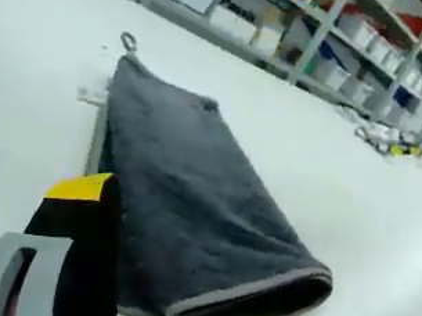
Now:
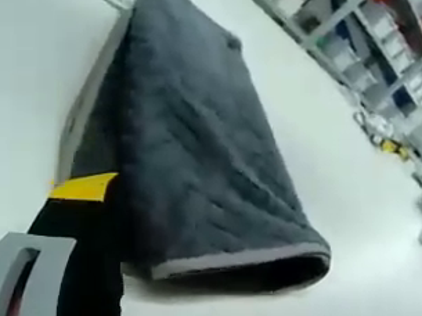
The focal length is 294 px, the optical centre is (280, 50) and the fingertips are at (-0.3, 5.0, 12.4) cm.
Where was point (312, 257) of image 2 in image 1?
[309, 279]
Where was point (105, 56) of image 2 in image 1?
[94, 152]
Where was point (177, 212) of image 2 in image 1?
[175, 264]
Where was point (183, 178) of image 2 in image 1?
[177, 236]
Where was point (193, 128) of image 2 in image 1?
[178, 194]
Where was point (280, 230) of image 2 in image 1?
[273, 264]
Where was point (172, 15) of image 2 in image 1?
[144, 99]
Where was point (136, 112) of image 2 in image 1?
[128, 194]
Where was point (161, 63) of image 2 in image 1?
[141, 146]
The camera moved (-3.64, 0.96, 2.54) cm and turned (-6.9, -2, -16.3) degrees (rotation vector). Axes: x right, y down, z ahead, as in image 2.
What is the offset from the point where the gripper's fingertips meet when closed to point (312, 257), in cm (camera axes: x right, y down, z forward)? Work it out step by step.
Same point in image 1: (309, 279)
Lens distortion: too large to triangulate
Estimated depth ≈ 15.6 cm
Right of the camera ≈ 2.1 cm
Down from the camera ≈ 13.4 cm
Offset = (right, down, depth) − fingertips = (2.1, 13.4, 15.6) − (-0.3, 5.0, 12.4) = (2.4, 8.4, 3.2) cm
Between the fingers? no
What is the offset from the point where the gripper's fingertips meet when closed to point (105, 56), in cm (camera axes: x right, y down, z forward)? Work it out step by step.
Same point in image 1: (94, 152)
Lens distortion: too large to triangulate
Estimated depth ≈ 18.9 cm
Right of the camera ≈ -12.9 cm
Down from the camera ≈ 0.4 cm
Offset = (right, down, depth) − fingertips = (-12.9, 0.4, 18.9) − (-0.3, 5.0, 12.4) = (-12.6, -4.6, 6.5) cm
Between the fingers? no
